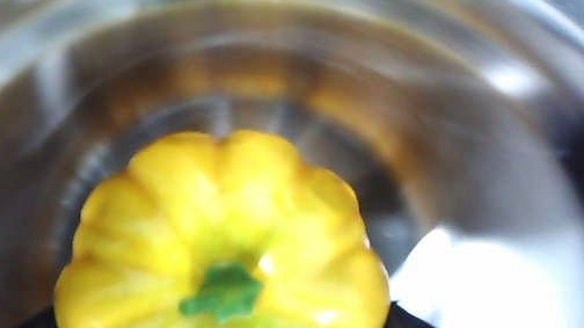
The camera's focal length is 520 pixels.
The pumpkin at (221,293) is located 1 in from the end effector's fingertips.
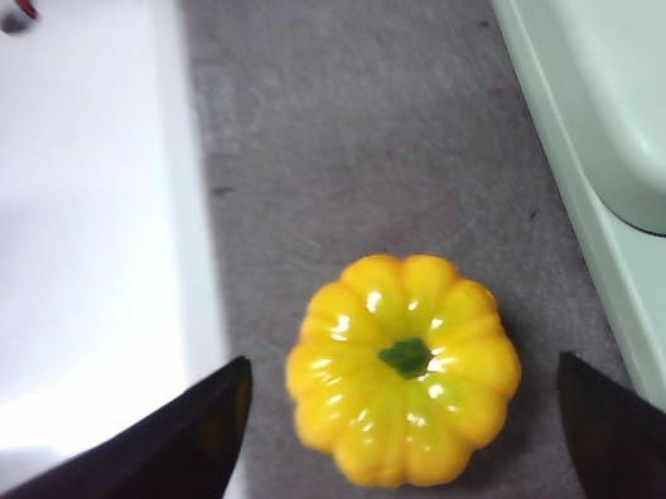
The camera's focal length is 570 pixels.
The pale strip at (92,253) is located 8 in from the end effector's fingertips.
